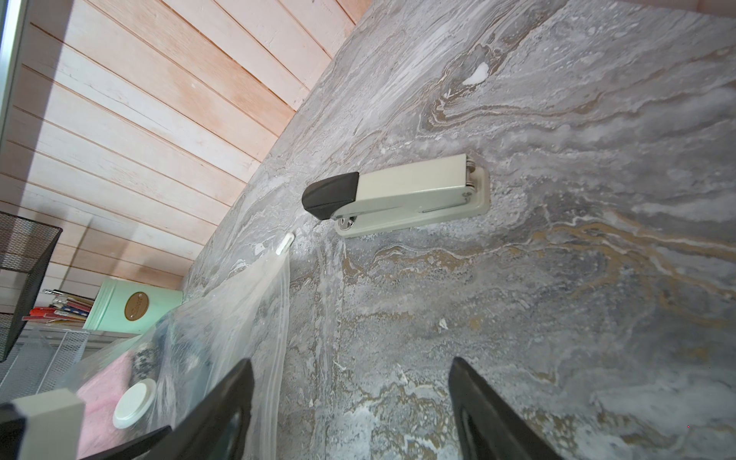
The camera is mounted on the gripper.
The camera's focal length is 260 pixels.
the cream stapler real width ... 51 mm
